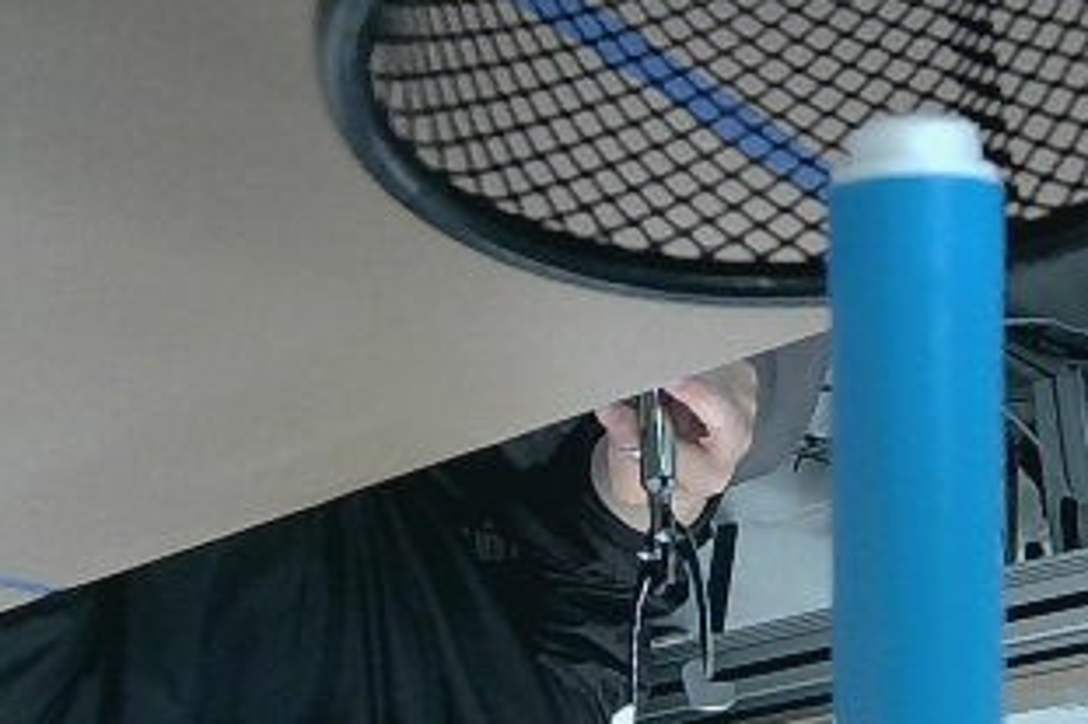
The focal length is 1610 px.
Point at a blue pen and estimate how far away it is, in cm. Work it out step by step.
Pixel: (918, 673)
Edges: (832, 658), (1000, 657)
Span in the image = sqrt((1000 - 832)**2 + (658 - 657)**2) = 168 px
Physical span ~ 1.3 cm
Depth = focal length * physical span / span in the image = 1610 * 1.3 / 168 = 12.5 cm
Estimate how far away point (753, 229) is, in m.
0.189
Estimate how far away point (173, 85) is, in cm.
31.1
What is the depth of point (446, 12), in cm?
15.4
